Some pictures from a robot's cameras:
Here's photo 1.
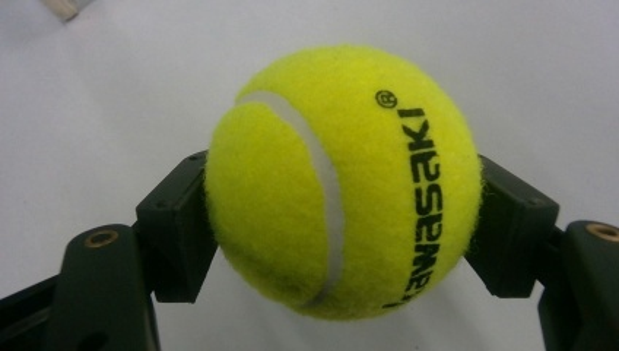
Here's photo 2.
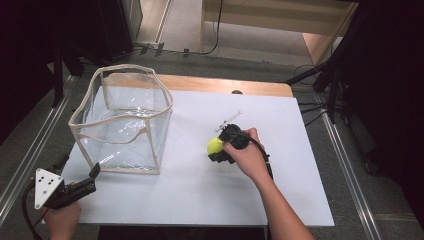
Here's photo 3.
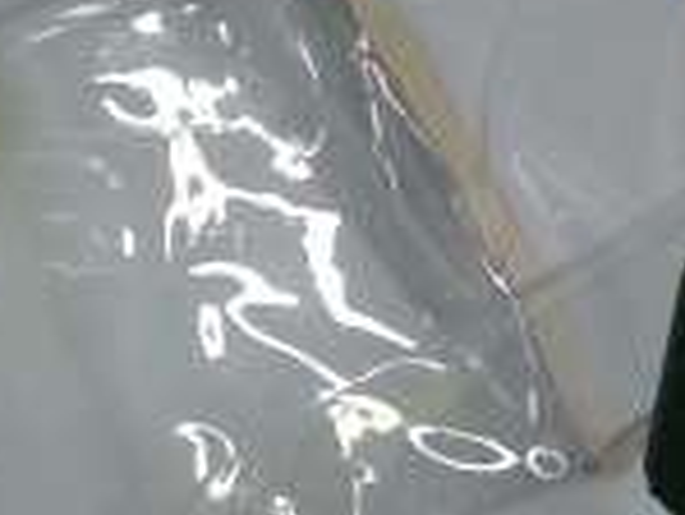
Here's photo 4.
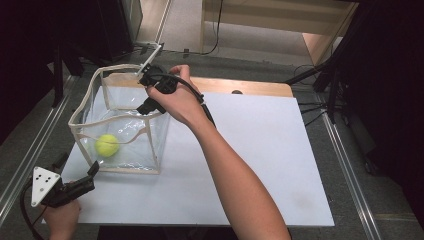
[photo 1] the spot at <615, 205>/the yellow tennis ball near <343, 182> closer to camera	The yellow tennis ball near <343, 182>.
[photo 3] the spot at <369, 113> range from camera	33 centimetres.
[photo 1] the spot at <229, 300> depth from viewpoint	15 centimetres.
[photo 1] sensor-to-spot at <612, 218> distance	13 centimetres.
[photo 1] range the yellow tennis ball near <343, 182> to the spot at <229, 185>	3 centimetres.
